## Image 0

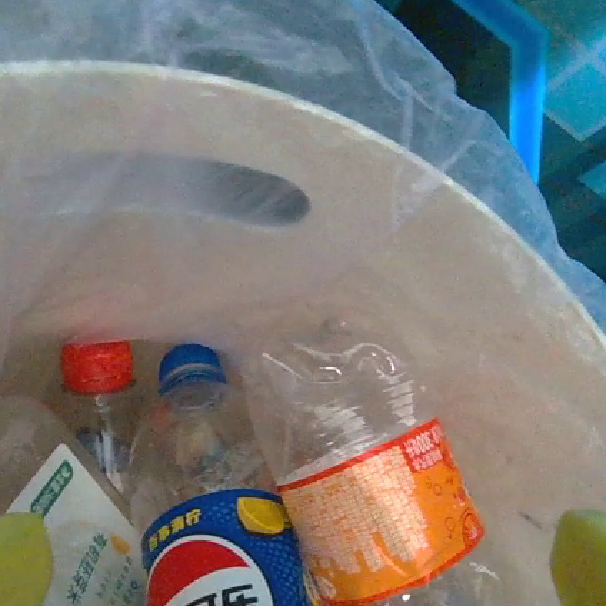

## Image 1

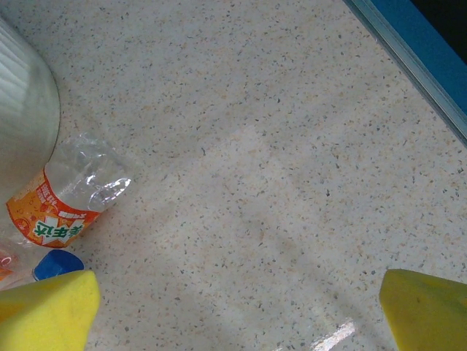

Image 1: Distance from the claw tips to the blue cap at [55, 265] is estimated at 18cm.
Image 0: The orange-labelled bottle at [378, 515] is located 8cm from the end effector's fingertips.
